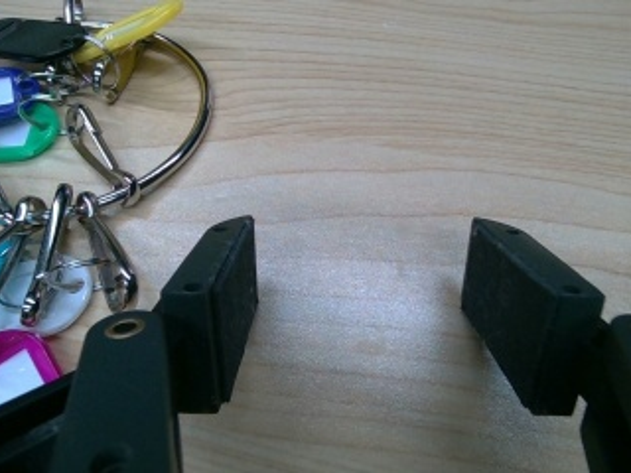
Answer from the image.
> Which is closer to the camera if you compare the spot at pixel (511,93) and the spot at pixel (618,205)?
the spot at pixel (618,205)
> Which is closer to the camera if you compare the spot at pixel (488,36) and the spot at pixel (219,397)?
the spot at pixel (219,397)
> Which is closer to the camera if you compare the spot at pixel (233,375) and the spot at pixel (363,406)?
the spot at pixel (233,375)
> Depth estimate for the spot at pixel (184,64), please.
15.3 cm
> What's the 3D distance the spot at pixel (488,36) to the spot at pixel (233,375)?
15.2 cm
